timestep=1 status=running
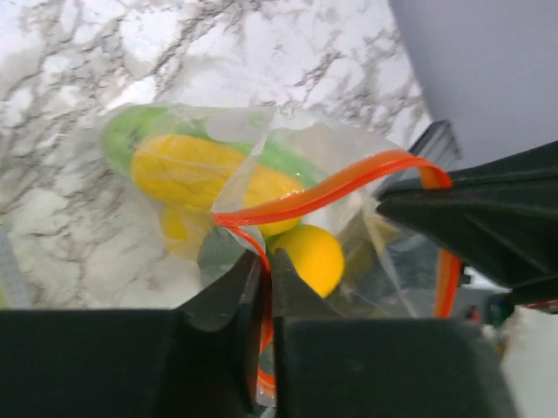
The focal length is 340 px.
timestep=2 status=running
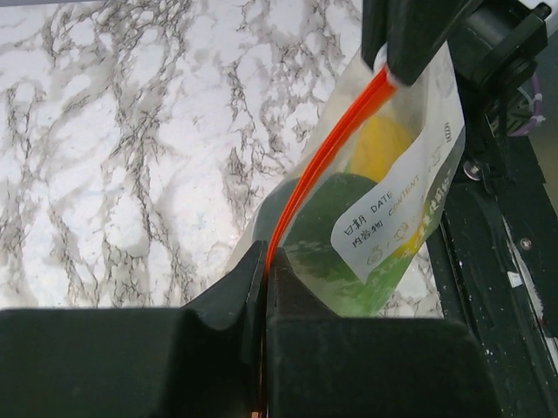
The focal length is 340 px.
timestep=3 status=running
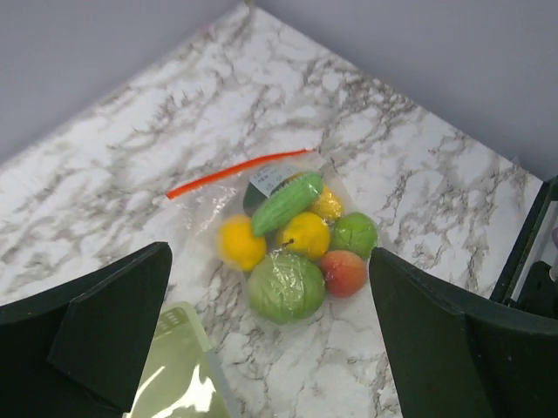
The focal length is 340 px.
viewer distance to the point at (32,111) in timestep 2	0.452 m
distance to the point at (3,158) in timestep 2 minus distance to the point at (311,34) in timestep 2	-0.071 m
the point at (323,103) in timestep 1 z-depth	0.468 m
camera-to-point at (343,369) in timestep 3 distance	0.450 m
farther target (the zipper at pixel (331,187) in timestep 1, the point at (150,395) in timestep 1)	the zipper at pixel (331,187) in timestep 1
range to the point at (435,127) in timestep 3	0.653 m
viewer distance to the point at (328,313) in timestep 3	0.480 m
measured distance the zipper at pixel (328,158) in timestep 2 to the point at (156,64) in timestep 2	0.447 m
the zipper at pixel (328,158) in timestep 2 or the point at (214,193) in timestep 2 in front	the zipper at pixel (328,158) in timestep 2
